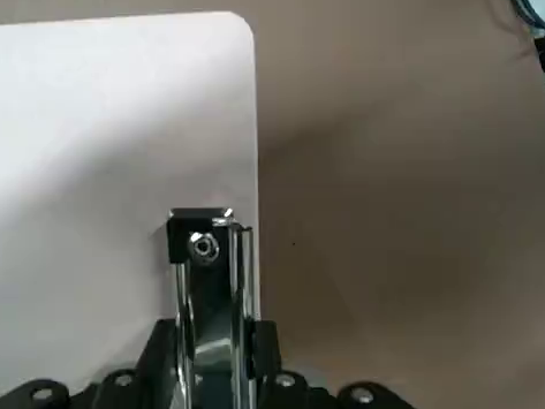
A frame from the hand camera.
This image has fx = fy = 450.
1. Which has the larger depth value, point column 428, row 135 or point column 12, row 53? Answer in JSON.
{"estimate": "point column 428, row 135"}
2. In three-dimensional space, how far apart are point column 67, row 207 and point column 252, row 68 in cm? Answer in JSON.
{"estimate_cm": 7.2}
3. What's the z-distance of point column 228, row 191 from the camera in cm? Answer in JSON.
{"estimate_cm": 14.0}
4. Can you estimate how far point column 432, row 114 is from point column 12, row 53 in cm? Answer in JSON.
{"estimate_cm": 40.9}
5. Order point column 67, row 207 and point column 530, row 8 by distance to the camera: which is closest? Answer in JSON.
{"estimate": "point column 67, row 207"}
6. Work out whether point column 252, row 68 or point column 432, row 114 is the more distant one. Answer in JSON.
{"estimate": "point column 432, row 114"}
